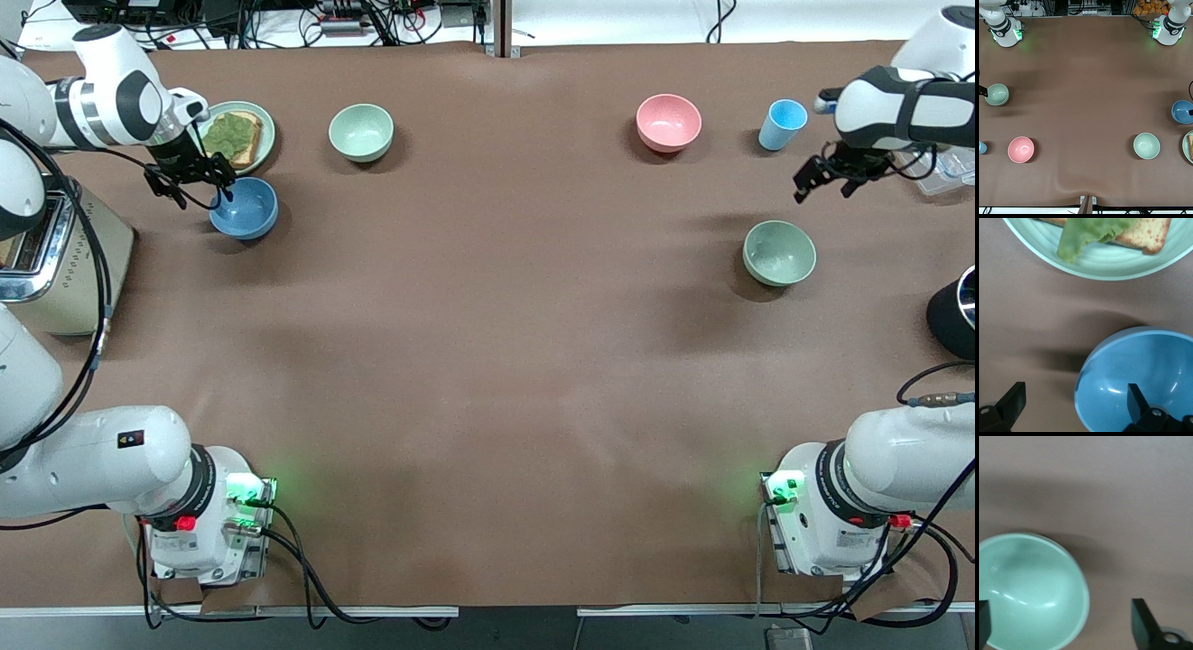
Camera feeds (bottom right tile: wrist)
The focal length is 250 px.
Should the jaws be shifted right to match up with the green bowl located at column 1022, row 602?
No.

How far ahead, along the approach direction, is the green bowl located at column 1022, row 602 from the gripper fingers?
Roughly 12.7 cm.

